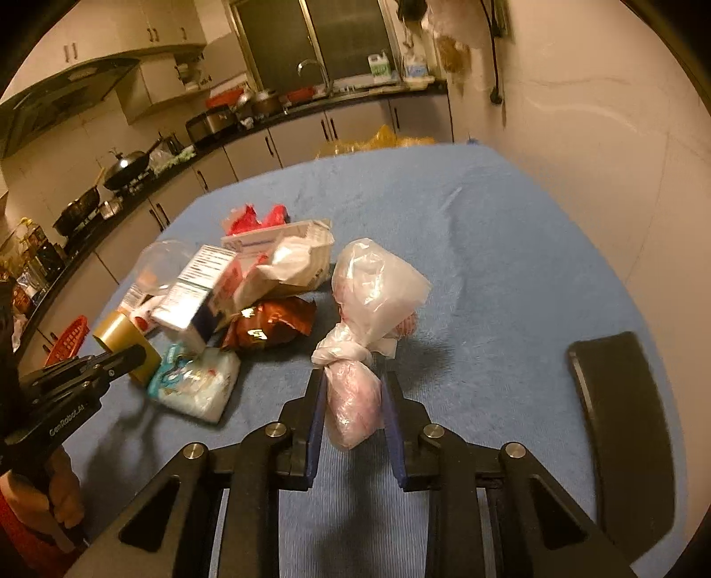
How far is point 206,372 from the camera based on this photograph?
0.169 metres

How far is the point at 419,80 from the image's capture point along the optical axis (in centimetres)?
116.5

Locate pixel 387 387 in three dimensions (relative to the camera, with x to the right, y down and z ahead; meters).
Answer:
(0.014, 0.031, 0.100)

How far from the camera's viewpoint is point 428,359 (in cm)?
16.4

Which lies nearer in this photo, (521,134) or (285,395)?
(285,395)

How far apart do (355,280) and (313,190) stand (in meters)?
0.319

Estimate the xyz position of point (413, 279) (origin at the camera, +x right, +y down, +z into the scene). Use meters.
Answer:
(0.030, -0.013, 0.127)

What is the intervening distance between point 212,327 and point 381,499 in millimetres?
158

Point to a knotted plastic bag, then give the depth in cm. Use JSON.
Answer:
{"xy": [356, 391], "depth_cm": 11.0}

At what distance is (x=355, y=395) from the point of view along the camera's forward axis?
0.358 ft

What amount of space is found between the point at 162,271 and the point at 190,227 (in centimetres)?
18.9

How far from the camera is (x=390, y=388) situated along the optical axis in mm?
97

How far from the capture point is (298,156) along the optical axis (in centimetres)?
146.4

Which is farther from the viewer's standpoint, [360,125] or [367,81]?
[367,81]

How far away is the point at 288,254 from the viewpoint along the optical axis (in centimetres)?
17.2

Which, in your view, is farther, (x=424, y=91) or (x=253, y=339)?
(x=424, y=91)

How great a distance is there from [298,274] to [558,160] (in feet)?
1.736

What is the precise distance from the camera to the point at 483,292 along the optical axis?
190 millimetres
